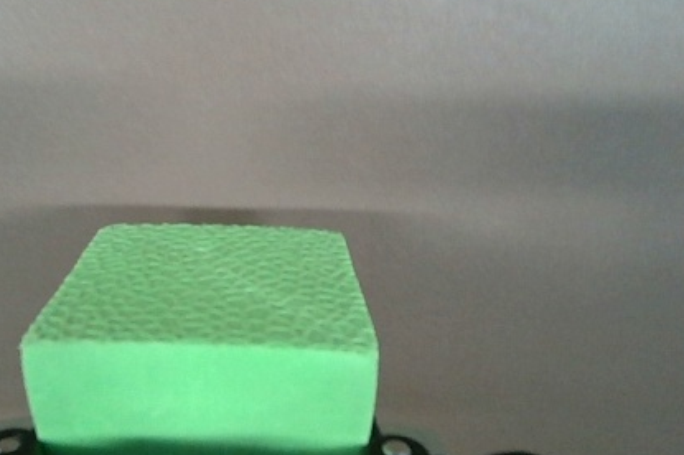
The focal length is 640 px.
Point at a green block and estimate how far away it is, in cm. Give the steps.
Location: (200, 358)
Edge pixels: (27, 389), (374, 389)
Span in the image = 374 − 27 = 347 px
Actual span ≈ 5.9 cm
Depth = focal length × actual span ÷ span in the image = 640 × 5.9 ÷ 347 = 10.9 cm
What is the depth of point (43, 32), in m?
0.195
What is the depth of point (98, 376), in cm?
10.5
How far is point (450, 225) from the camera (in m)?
0.212
